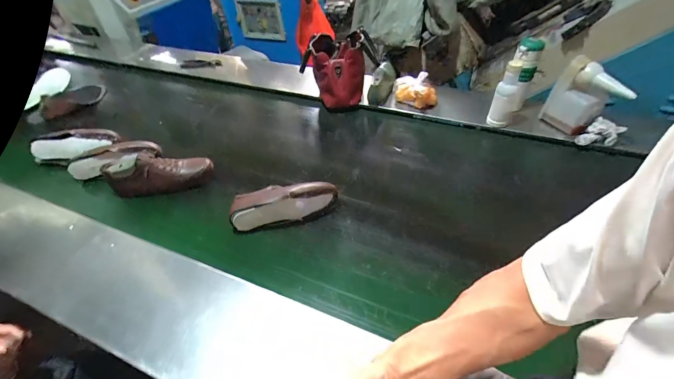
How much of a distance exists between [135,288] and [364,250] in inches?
20.21

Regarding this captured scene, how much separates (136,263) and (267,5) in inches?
79.46

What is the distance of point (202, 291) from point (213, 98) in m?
0.856

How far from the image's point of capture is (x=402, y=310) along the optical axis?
2.195 ft

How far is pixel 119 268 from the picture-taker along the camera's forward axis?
2.445ft

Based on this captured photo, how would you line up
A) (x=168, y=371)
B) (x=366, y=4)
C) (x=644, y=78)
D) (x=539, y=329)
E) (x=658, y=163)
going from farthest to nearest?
(x=366, y=4), (x=644, y=78), (x=168, y=371), (x=539, y=329), (x=658, y=163)

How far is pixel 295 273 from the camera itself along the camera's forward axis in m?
0.761

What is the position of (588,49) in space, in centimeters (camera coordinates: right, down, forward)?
(82.6, -46.1, 107.5)

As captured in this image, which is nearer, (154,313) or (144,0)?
(154,313)

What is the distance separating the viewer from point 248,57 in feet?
4.942

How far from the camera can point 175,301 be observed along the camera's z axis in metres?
0.694

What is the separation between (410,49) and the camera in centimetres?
140.5

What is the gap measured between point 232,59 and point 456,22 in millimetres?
989

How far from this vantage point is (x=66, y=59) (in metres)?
1.699

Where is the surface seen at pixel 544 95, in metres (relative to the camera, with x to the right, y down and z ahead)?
(0.753, -0.342, 1.190)

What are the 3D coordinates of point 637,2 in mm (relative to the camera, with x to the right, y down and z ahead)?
(920, -574, 1003)

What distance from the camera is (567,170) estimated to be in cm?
101.9

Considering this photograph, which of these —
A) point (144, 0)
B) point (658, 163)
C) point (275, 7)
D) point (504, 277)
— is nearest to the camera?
point (658, 163)

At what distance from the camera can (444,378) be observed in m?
0.350

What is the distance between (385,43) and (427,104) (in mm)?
400

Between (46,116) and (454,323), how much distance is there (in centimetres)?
169.8

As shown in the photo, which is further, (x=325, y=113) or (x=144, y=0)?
(x=144, y=0)

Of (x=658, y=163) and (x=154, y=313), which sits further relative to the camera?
(x=154, y=313)
